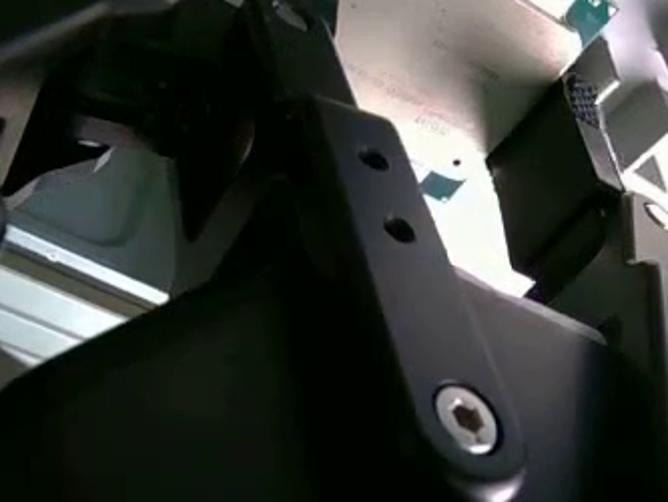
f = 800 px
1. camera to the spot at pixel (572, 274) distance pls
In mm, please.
Estimated at 132 mm.
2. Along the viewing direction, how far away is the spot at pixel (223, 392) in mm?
Estimated at 71 mm.
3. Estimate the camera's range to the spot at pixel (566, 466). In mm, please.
I'd say 81 mm.
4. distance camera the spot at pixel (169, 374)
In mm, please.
Estimated at 69 mm.
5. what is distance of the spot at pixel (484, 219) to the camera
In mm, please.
Somewhere near 460 mm.
